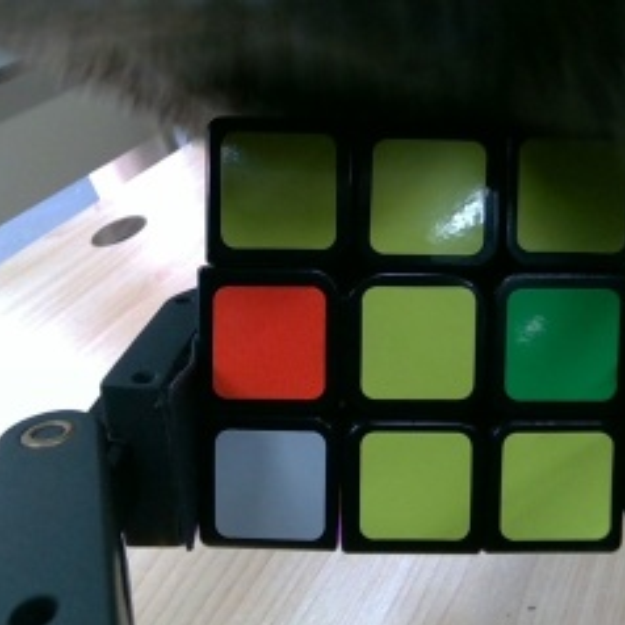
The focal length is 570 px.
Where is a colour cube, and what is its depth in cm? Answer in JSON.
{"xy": [416, 282], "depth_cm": 7.9}
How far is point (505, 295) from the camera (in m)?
0.08
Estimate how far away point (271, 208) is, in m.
0.08
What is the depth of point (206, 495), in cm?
8.2
